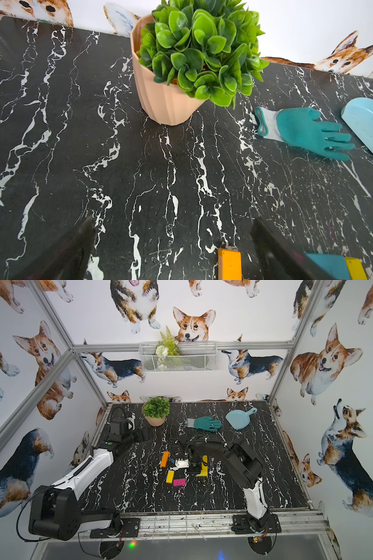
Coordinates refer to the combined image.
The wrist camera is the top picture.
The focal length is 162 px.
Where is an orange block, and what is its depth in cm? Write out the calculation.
Position in the image: (229, 265)
Edges: (217, 265), (241, 265)
Apparent size = 241 − 217 = 24 px
Physical size ≈ 3.3 cm
Depth = focal length × physical size ÷ apparent size = 162 × 3.3 ÷ 24 = 22.3 cm
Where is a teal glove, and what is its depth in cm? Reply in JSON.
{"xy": [305, 131], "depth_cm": 33.3}
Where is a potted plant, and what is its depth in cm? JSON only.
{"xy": [186, 68], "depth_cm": 16.9}
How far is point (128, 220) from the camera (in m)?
0.23
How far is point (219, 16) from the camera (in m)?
0.16
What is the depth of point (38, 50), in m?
0.31
